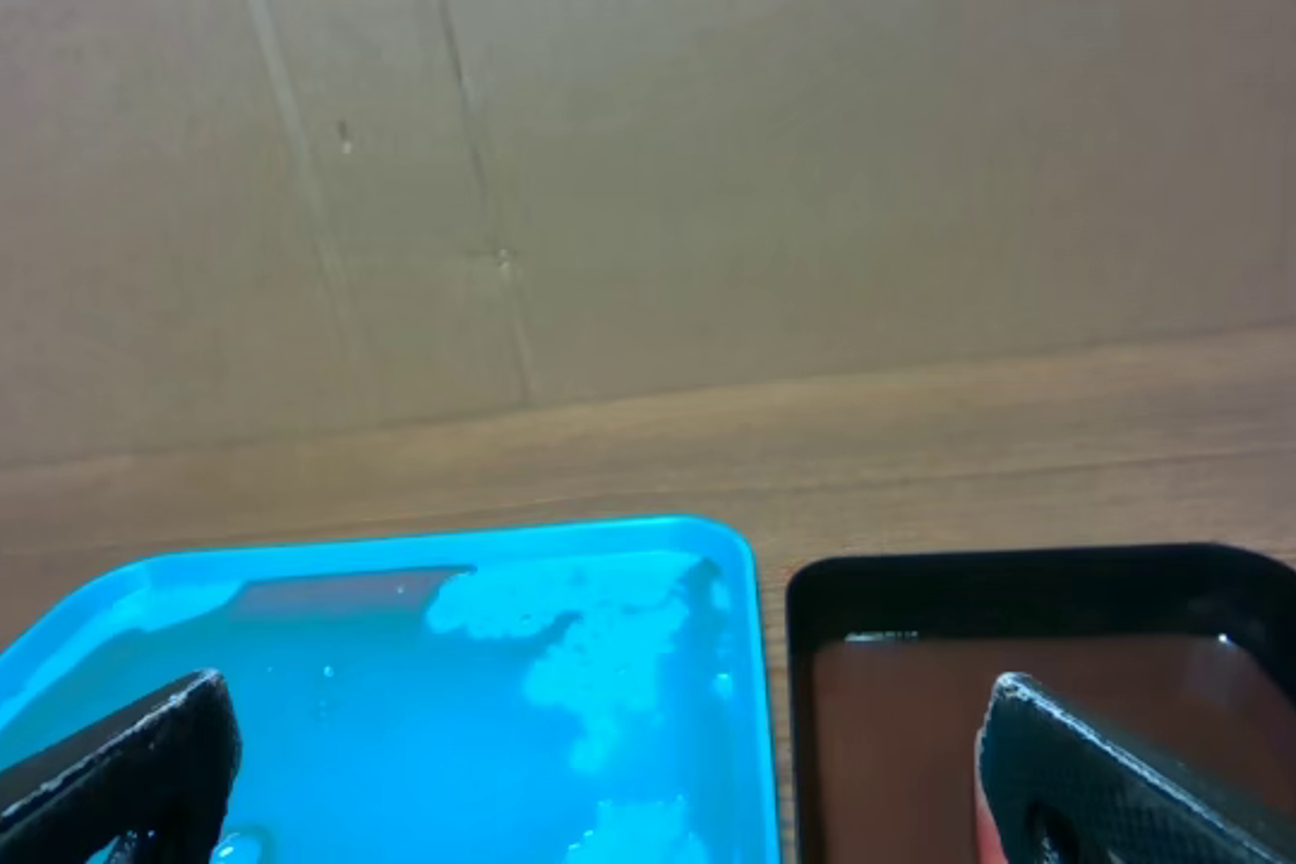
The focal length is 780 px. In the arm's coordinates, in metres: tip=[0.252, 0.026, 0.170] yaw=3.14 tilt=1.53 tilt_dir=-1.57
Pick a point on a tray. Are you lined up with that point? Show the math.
Tray: at (423, 546)
Where the gripper would land if it went straight down: below the picture
Error right in the picture ≈ -0.141 m
Error up in the picture ≈ 0.313 m
Picture right, in the arm's axes = (cos(yaw), sin(yaw)) = (cos(3.14), sin(3.14)) = (-1.000, 0.002)
Picture up, in the arm's axes = (-sin(yaw), cos(yaw)) = (-0.002, -1.000)
Move = error right × picture right + error up × picture up = -0.141 × (-1.000, 0.002) + 0.313 × (-0.002, -1.000) = (0.140, -0.313) m
Goal = tip + move = (0.252, 0.026) + (0.140, -0.313) = (0.392, -0.287) m
Length of the move = √(0.140² + (-0.313)²) = 0.343 m
Lined up (within 0.02 m)? 0.343 ≥ 0.02, so no
